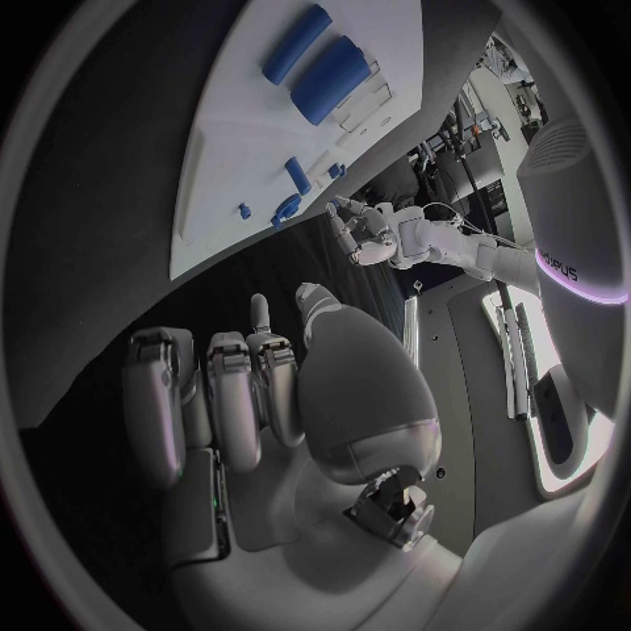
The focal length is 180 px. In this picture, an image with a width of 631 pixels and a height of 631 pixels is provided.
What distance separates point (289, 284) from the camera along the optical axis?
80.3cm

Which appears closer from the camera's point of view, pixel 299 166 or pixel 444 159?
pixel 299 166

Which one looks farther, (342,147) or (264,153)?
(342,147)

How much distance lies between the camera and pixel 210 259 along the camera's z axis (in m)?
0.298

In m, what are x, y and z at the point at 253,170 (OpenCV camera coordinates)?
(-0.058, -0.115, 0.147)

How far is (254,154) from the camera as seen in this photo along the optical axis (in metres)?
0.128

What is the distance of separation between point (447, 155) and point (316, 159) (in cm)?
176.7

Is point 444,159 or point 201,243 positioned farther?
point 444,159

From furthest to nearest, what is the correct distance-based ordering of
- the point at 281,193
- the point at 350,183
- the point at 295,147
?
the point at 350,183
the point at 281,193
the point at 295,147

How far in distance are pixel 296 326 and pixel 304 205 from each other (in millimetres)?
455

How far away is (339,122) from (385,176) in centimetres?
127.3

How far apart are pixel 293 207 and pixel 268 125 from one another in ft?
0.686

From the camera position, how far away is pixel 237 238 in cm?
29.9

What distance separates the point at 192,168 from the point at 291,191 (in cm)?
21.2

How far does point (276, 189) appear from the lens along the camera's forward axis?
229 millimetres

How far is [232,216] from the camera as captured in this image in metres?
0.195

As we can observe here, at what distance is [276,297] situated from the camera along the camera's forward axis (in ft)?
2.353

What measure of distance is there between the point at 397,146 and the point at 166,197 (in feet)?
2.066

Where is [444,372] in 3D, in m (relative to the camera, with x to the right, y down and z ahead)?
(1.891, 0.656, 2.031)

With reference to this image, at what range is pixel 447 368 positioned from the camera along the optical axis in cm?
203.0

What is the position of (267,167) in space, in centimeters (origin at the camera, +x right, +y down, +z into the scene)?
(-4.7, -12.6, 16.1)

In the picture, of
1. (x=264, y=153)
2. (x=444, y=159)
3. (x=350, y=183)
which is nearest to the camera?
(x=264, y=153)

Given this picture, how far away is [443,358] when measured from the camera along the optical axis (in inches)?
85.87
